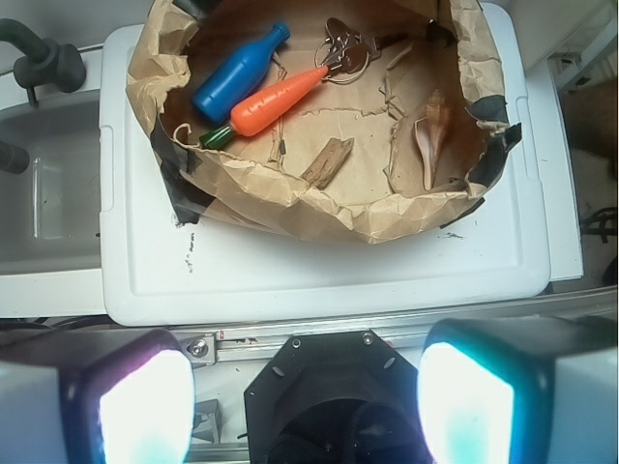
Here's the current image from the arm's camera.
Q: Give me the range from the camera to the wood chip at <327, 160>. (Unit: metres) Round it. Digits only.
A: 0.30
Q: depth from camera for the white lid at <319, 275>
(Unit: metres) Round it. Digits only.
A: 0.30
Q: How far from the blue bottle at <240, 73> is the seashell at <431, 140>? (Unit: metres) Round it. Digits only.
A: 0.18
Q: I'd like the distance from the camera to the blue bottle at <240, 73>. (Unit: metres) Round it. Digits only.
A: 0.27
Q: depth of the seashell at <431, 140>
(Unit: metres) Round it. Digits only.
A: 0.29
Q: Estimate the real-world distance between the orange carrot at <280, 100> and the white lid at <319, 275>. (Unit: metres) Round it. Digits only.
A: 0.16
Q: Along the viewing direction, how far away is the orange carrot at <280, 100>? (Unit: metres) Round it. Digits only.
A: 0.28
